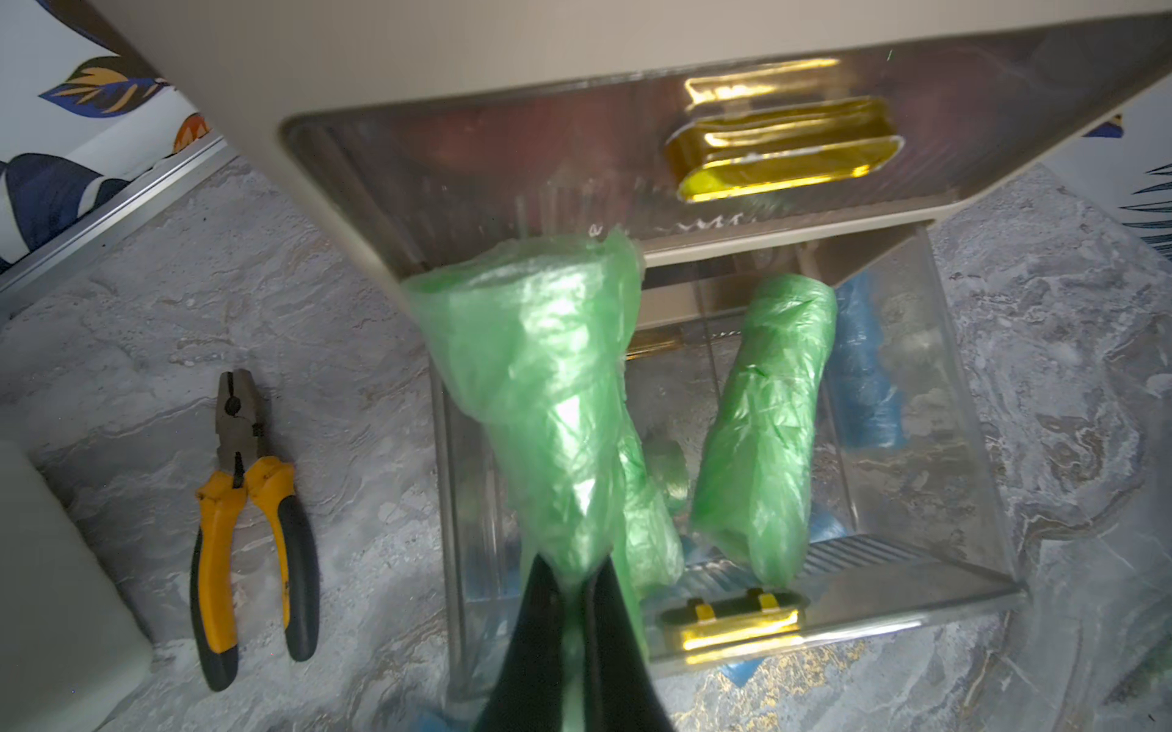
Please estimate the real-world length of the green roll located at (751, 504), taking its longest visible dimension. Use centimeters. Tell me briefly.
close to 11.0 cm
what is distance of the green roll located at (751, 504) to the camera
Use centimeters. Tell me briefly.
Close to 14.9 cm.
